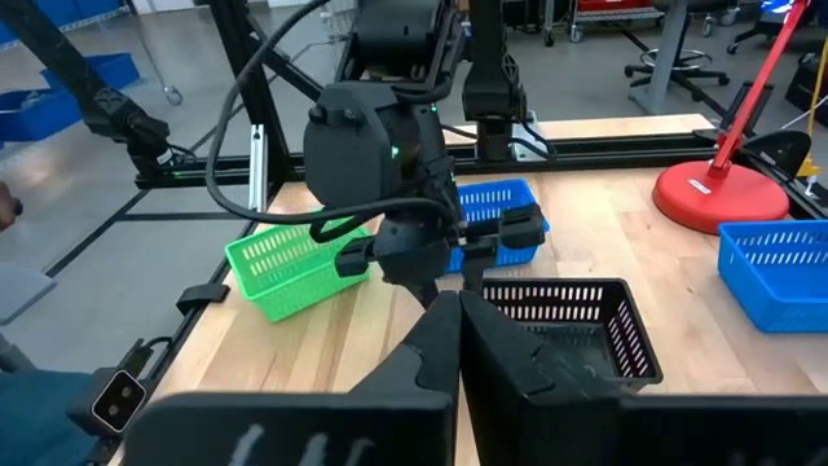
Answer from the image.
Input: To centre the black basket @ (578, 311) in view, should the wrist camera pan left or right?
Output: right
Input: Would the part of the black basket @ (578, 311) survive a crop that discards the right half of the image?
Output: no
